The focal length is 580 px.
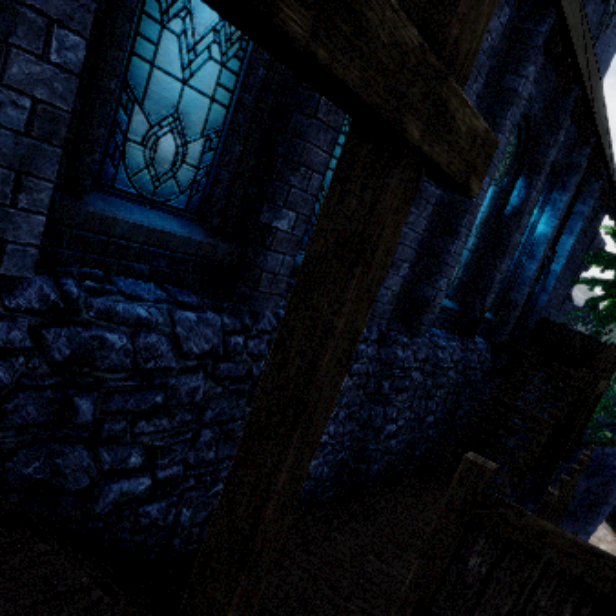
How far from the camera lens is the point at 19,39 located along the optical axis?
430 cm

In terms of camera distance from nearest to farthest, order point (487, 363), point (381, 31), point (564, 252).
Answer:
point (381, 31)
point (487, 363)
point (564, 252)

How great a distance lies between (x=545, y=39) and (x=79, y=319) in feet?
30.3

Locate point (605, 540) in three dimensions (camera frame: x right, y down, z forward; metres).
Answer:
(14.22, 11.04, 24.84)

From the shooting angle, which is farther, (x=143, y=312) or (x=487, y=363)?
(x=487, y=363)

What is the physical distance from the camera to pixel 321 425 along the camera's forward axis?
3.09m

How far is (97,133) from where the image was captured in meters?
5.23

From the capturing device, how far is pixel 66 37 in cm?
449

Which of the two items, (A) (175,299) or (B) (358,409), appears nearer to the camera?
(A) (175,299)

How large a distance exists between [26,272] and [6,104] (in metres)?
1.12

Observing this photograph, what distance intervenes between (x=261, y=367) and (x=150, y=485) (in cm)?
196

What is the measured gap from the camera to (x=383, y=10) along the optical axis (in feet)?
7.07

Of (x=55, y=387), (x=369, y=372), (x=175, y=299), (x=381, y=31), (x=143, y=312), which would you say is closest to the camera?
(x=381, y=31)

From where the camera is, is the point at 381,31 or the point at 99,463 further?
the point at 99,463

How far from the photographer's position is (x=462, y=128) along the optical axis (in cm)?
291

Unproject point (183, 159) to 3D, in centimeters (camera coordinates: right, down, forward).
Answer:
(-115, -136, 618)

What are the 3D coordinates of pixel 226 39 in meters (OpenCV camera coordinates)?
(-0.69, -2.42, 6.11)

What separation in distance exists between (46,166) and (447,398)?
10.3m

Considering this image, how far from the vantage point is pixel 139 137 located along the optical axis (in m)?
5.75

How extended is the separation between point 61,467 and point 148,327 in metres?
1.46

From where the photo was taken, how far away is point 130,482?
580 centimetres

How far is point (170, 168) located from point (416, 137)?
3930 mm

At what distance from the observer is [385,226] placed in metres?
2.85
